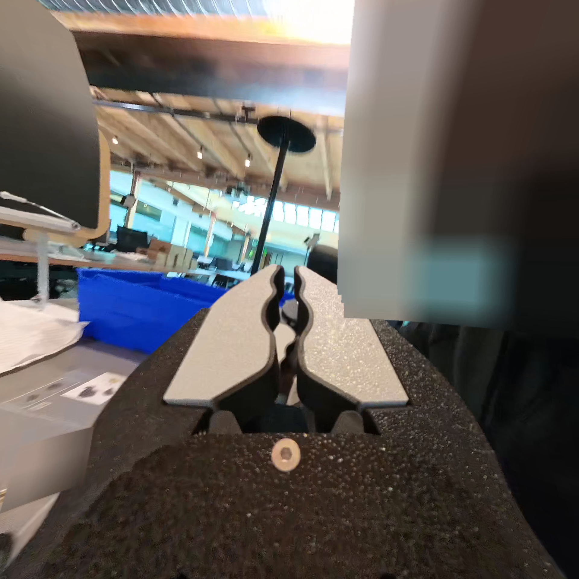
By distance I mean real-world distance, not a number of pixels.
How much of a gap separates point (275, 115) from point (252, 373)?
1.737 m

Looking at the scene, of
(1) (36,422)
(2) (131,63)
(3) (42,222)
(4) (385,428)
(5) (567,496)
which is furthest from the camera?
(2) (131,63)

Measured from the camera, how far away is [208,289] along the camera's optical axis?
0.560 meters

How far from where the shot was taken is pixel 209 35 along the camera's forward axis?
206.9 centimetres

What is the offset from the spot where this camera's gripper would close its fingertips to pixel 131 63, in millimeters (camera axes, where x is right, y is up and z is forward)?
(-1524, 2168, 2203)

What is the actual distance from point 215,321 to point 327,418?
0.161ft

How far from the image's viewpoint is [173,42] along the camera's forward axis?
2.201 metres

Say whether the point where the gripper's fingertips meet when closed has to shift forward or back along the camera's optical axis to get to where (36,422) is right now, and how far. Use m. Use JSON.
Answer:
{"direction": "forward", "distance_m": 0.056}

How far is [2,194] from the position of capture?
1.184ft

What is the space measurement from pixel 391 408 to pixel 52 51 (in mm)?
767

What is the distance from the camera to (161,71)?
7.508ft

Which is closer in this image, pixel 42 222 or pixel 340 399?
pixel 340 399

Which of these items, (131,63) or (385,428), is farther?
(131,63)

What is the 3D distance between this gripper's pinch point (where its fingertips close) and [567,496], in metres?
0.234

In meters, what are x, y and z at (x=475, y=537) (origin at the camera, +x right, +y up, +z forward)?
(0.030, -0.040, 0.039)

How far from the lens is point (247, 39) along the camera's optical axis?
198.0 cm

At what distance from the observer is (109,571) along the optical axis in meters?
0.036

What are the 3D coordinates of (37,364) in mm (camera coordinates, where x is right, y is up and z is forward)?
(-290, -86, 279)

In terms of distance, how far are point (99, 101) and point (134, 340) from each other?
554.3cm

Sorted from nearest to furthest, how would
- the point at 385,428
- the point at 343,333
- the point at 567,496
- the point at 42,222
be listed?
the point at 385,428 → the point at 343,333 → the point at 567,496 → the point at 42,222

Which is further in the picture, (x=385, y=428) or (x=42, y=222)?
(x=42, y=222)

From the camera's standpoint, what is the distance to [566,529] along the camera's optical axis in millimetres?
161

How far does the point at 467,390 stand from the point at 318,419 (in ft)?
0.887

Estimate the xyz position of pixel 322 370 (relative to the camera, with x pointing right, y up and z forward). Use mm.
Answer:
(10, -23, 70)

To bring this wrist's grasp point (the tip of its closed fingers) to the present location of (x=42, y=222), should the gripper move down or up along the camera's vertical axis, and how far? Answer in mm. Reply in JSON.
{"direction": "up", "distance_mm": 100}

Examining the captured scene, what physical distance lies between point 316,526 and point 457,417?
42 millimetres

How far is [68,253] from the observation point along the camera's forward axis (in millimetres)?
1623
